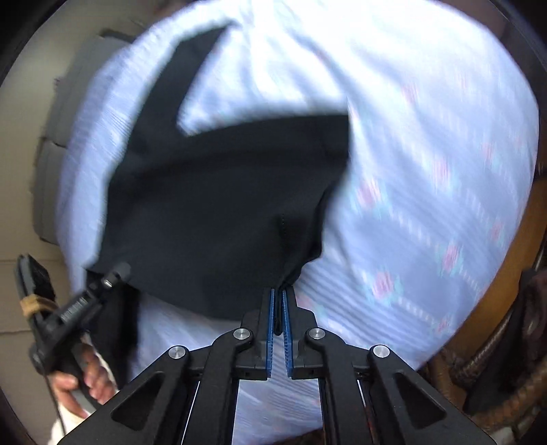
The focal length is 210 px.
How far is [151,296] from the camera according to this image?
0.867ft

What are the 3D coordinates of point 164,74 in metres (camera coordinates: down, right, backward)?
(-0.301, -0.212, -0.273)

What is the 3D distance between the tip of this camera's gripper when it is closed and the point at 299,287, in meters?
0.052

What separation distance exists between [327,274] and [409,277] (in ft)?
0.222

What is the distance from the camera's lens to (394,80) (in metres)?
0.131

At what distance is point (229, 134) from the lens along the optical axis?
19.8 cm

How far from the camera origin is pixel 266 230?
179 millimetres

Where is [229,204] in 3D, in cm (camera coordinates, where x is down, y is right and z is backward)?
(-2.8, -4.6, -20.2)

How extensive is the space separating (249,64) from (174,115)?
13.1 cm

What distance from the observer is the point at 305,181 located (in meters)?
0.171

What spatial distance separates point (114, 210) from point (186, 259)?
23.5 cm

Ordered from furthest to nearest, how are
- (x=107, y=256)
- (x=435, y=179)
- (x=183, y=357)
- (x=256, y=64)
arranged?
(x=107, y=256)
(x=256, y=64)
(x=435, y=179)
(x=183, y=357)

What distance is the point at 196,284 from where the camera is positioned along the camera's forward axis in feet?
0.699

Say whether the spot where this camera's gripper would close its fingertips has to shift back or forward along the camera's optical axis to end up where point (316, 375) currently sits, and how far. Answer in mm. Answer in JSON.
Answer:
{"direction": "back", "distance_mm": 66}

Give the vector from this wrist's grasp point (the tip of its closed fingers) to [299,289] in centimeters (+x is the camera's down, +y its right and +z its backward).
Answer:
(1.2, 1.9, -4.8)

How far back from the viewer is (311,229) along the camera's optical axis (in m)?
0.163

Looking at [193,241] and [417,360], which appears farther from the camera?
[193,241]

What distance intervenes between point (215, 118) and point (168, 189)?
0.107 meters

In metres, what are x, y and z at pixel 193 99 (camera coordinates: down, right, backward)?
(-0.182, -0.113, -0.229)

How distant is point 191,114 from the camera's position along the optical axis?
0.229 m

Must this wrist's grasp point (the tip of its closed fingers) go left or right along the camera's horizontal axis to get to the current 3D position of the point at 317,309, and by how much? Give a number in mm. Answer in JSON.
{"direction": "right", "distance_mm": 34}

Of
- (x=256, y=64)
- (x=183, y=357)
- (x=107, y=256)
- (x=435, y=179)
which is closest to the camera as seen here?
(x=183, y=357)

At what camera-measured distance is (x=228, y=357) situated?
0.063 meters

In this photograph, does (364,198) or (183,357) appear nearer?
(183,357)

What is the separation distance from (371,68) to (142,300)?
430 mm

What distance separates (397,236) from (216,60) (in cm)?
31.3

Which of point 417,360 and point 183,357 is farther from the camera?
point 417,360
